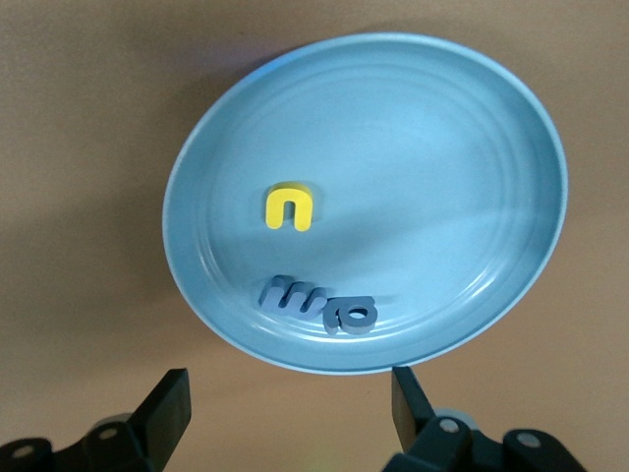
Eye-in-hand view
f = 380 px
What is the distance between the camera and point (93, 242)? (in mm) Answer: About 208 millimetres.
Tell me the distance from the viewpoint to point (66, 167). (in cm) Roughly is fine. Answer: About 18 centimetres.
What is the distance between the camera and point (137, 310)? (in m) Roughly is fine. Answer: About 0.24 metres.
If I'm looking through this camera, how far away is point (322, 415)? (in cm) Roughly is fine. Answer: About 32 centimetres.
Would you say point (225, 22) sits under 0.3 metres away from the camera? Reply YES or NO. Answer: YES.
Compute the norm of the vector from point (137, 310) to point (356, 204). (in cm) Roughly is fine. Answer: About 15 centimetres.
